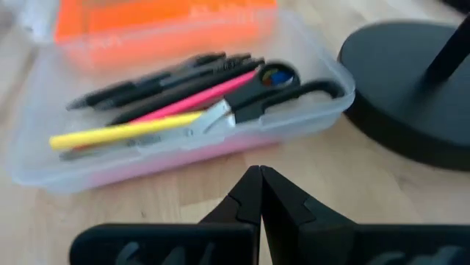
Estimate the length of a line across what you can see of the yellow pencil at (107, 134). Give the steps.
Actual span ≈ 9.6 cm
Endpoints: (50, 144), (195, 119)
Apparent span = √((195 − 50)² + (144 − 119)²) = 147 px
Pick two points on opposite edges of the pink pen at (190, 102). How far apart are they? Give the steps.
Actual span ≈ 8.9 cm
Endpoints: (146, 121), (253, 76)
Apparent span = √((253 − 146)² + (121 − 76)²) = 116 px
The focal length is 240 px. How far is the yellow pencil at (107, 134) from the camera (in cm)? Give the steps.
Depth = focal length × actual span ÷ apparent span = 240 × 9.6 ÷ 147 = 15.7 cm
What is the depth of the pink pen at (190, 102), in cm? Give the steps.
Depth = focal length × actual span ÷ apparent span = 240 × 8.9 ÷ 116 = 18.4 cm
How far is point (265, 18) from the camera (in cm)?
24.2
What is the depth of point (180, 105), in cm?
18.0
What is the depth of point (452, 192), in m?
0.152
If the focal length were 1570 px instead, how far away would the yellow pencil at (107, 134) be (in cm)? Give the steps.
Depth = focal length × actual span ÷ apparent span = 1570 × 9.6 ÷ 147 = 102.5 cm
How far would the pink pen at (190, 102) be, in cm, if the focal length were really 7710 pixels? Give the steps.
Depth = focal length × actual span ÷ apparent span = 7710 × 8.9 ÷ 116 = 591.5 cm
